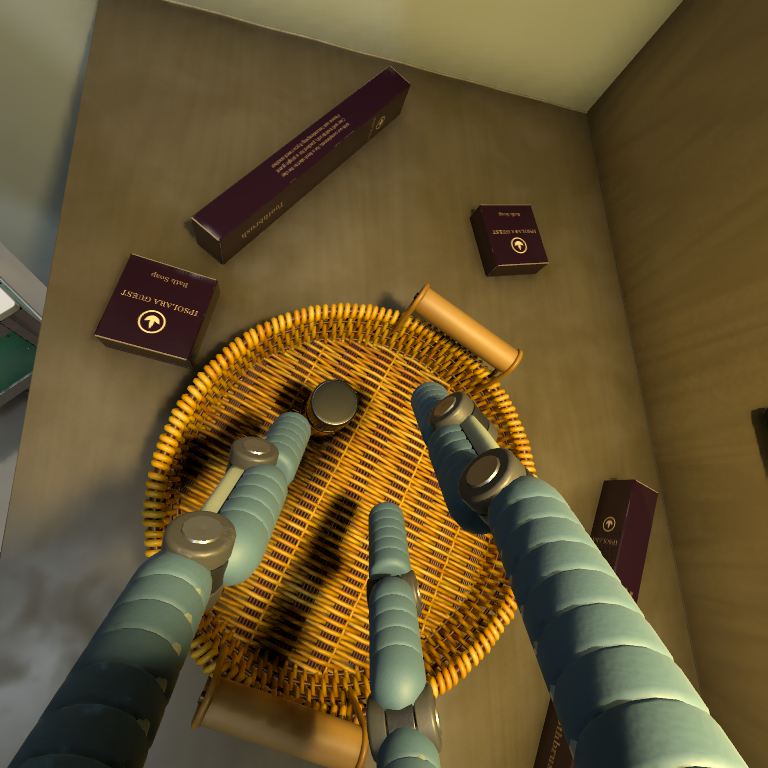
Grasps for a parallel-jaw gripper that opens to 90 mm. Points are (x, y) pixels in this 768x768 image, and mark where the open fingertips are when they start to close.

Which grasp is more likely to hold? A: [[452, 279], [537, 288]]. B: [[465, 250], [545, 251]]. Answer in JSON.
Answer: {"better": "B", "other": "slips"}

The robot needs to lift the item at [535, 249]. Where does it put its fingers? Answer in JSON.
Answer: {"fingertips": [[500, 203], [529, 286]]}

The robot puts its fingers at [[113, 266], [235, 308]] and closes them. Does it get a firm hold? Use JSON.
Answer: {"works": true}

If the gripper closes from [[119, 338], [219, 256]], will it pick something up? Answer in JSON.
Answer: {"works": false, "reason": "finger_hits_object"}

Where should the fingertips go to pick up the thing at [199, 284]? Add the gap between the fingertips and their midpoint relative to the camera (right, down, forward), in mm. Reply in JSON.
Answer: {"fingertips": [[129, 376], [190, 260]], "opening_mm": 77, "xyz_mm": [-127, -39, 236]}

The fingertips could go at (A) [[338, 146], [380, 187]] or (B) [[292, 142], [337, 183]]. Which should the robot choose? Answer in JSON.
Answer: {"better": "B", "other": "finger_hits_object"}

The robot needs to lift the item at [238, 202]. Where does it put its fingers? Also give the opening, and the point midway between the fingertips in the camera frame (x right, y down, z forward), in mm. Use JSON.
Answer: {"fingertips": [[270, 137], [351, 193]], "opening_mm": 66, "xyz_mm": [-50, -152, 287]}

